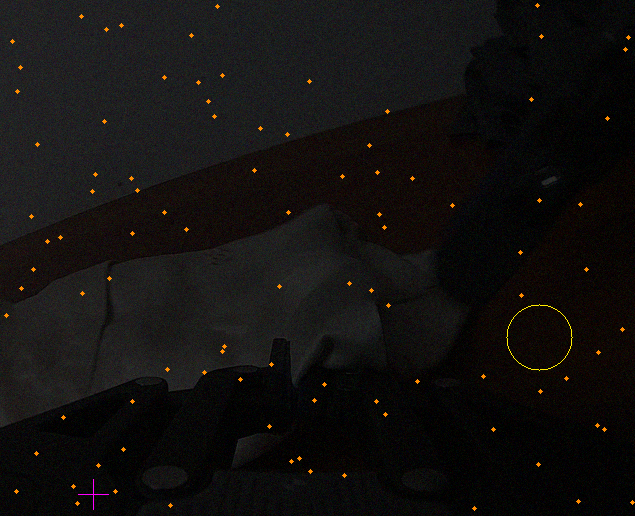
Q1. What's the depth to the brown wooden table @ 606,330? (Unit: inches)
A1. Depth: 8.4 inches.

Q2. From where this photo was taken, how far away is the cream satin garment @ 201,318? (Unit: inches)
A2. 12.6 inches, roughly.

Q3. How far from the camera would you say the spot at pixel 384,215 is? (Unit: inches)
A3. 14.7 inches or so.

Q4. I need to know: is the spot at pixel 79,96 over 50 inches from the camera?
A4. nope

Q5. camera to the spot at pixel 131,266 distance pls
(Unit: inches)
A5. 16.0 inches, roughly.

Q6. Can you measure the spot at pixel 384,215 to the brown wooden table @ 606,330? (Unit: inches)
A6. That's roughly 8.2 inches.

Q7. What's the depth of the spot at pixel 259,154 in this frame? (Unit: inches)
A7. Estimated at 22.6 inches.

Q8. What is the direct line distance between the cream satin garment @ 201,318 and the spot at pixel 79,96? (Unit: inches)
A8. Estimated: 16.2 inches.

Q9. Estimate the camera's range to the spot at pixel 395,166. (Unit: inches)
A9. Approximately 17.3 inches.

